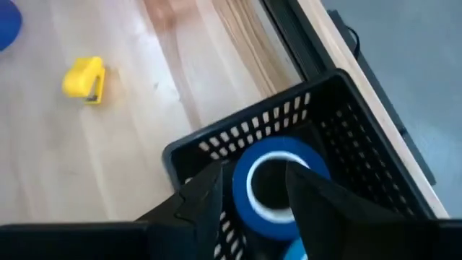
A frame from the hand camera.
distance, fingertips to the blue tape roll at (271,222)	5 centimetres
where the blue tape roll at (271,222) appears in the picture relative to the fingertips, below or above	below
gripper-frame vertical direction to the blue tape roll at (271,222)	down
